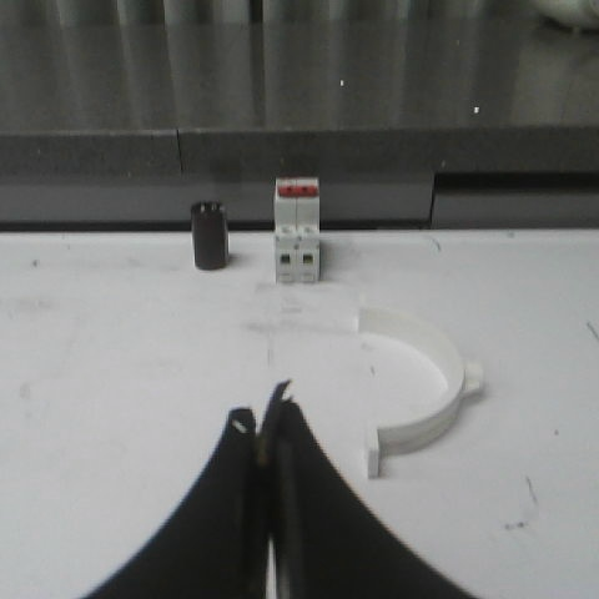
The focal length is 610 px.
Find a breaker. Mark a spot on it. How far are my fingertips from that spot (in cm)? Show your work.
Where the fingertips would meet: at (271, 453), depth ≈ 11.7 cm
Breaker: at (297, 196), depth ≈ 47.6 cm
Forward = object depth − fingertip depth = 47.6 − 11.7 = 35.9 cm
Right of the fingertips ≈ 3.0 cm
Down from the fingertips ≈ -10.0 cm
Distance = √(forward² + right² + down²) = √(35.9² + 3.0² + (-10.0)²) = 37.4 cm
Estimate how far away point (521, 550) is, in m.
0.285
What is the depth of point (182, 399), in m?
0.381
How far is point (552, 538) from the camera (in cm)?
28.9
